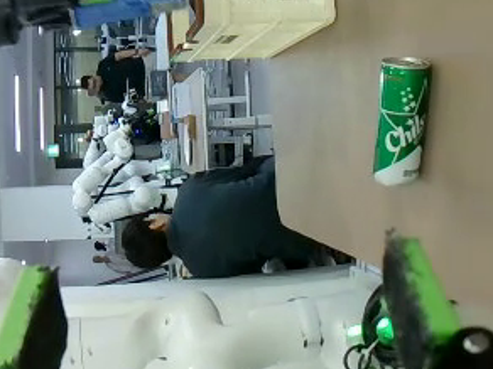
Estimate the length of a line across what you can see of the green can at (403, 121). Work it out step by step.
True size ≈ 5.3 cm
Edge pixels: (377, 119), (426, 123)
Size in pixels = √((426 − 377)² + (123 − 119)²) = 49 px
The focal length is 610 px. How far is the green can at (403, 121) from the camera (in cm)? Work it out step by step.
Distance from the camera = focal length × true size ÷ size in pixels = 610 × 5.3 ÷ 49 = 66.0 cm
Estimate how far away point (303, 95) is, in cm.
105.3
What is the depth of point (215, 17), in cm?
83.0
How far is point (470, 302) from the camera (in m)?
0.552
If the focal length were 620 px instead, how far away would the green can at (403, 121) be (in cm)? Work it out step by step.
Distance from the camera = focal length × true size ÷ size in pixels = 620 × 5.3 ÷ 49 = 67.1 cm
